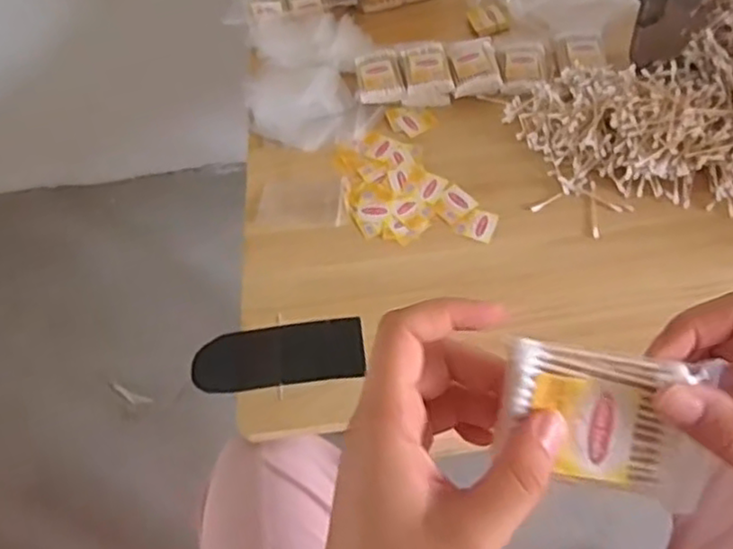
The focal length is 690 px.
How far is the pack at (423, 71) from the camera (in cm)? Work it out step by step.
Endpoints: (422, 42), (433, 108)
Physical span ≈ 8.2 cm
Span in the image = sqrt((433 - 422)^2 + (108 - 42)^2) = 67 px
Depth = focal length * physical span / span in the image = 690 * 8.2 / 67 = 84.4 cm
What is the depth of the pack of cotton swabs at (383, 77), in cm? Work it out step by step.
Endpoints: (380, 49), (380, 105)
Physical span ≈ 7.0 cm
Span in the image = 105 - 49 = 56 px
Depth = focal length * physical span / span in the image = 690 * 7.0 / 56 = 86.2 cm
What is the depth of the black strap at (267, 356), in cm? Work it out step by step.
Endpoints: (190, 368), (364, 346)
Physical span ≈ 16.9 cm
Span in the image = sqrt((364 - 190)^2 + (368 - 346)^2) = 175 px
Depth = focal length * physical span / span in the image = 690 * 16.9 / 175 = 66.6 cm
